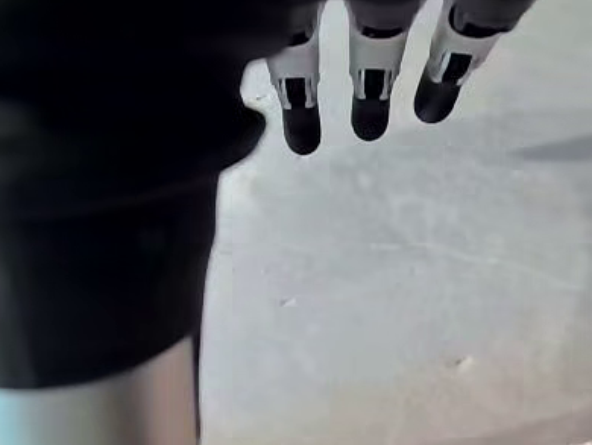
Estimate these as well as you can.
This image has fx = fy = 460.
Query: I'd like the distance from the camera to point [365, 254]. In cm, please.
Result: 19.1 centimeters.
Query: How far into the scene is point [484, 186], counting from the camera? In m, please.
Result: 0.195 meters.
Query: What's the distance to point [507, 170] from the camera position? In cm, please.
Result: 19.5 centimeters.
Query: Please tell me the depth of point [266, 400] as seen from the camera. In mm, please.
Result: 183 millimeters.
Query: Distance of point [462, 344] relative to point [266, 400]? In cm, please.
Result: 8.2 centimeters.
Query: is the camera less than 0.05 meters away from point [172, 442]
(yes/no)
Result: No.
